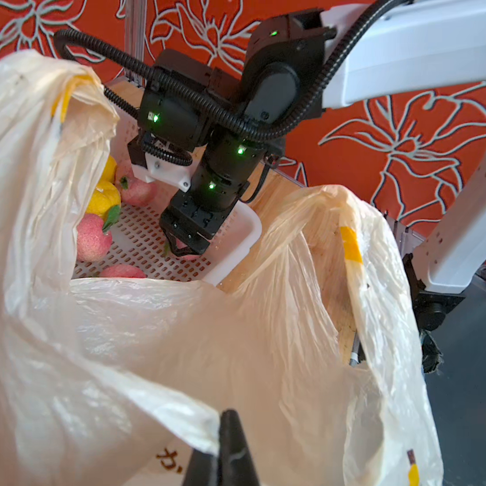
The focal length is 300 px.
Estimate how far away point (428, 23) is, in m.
0.198
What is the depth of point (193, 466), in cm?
7.1
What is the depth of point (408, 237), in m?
0.704
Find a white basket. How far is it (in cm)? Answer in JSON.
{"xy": [138, 247], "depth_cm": 47.1}
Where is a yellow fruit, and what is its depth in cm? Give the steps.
Position in the image: (105, 199)
Edge pixels: (99, 215), (112, 183)
Apparent size = √((112 - 99)² + (215 - 183)²) = 35 px
True size ≈ 5.2 cm
Distance = focal length × true size / apparent size = 300 × 5.2 / 35 = 44.6 cm
